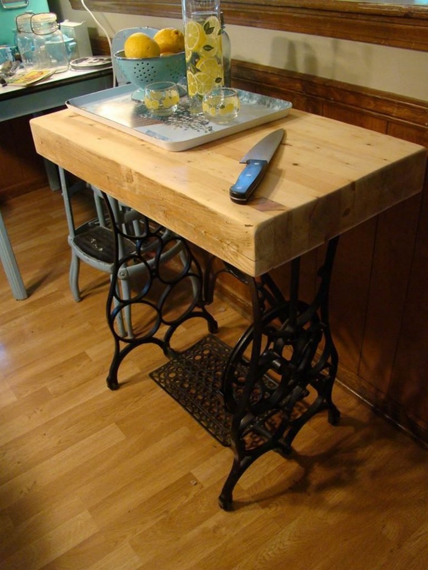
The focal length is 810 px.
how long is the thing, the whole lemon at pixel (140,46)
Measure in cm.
9
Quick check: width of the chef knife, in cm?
5
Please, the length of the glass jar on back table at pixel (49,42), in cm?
20
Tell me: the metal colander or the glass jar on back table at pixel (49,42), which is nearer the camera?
metal colander
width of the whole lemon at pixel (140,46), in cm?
6
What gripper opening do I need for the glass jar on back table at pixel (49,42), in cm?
10
